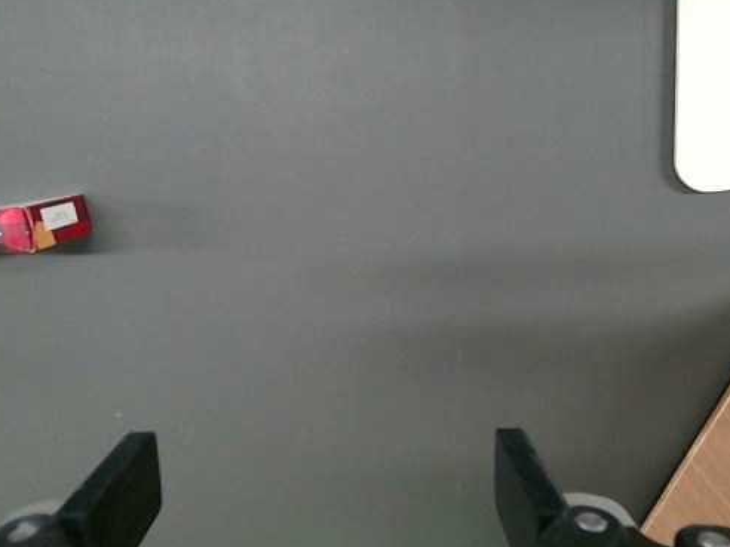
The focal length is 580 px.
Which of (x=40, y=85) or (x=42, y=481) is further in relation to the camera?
(x=42, y=481)

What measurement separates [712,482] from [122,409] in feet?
2.054

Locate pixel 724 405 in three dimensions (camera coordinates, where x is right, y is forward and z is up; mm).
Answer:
(379, 608, -139)

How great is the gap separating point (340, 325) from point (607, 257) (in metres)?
0.286

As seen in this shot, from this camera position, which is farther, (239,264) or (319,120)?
(239,264)

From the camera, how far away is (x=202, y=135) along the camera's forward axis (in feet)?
1.853

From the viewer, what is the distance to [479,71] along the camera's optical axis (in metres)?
0.544

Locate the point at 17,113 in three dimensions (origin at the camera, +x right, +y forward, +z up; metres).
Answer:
(-0.346, 0.562, 0.159)

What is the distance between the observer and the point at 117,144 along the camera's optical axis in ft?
1.865

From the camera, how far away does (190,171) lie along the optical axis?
575 mm

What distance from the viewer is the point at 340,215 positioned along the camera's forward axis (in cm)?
58.4

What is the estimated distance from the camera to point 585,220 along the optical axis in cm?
58.2

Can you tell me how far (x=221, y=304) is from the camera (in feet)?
2.009

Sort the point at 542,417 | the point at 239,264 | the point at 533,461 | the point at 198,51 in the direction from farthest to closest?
the point at 542,417
the point at 239,264
the point at 198,51
the point at 533,461

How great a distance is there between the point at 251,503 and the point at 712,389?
53.3 cm

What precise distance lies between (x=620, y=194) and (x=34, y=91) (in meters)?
0.591

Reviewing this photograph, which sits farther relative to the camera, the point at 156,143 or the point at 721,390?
the point at 721,390

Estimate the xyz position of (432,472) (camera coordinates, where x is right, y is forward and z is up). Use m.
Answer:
(0.077, 0.662, -0.226)

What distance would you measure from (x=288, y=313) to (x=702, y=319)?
0.438 meters

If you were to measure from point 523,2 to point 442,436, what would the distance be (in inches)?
18.00

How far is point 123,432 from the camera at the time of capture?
0.656 meters

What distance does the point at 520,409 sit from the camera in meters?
0.639

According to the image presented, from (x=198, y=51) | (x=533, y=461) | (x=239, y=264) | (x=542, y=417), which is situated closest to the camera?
(x=533, y=461)
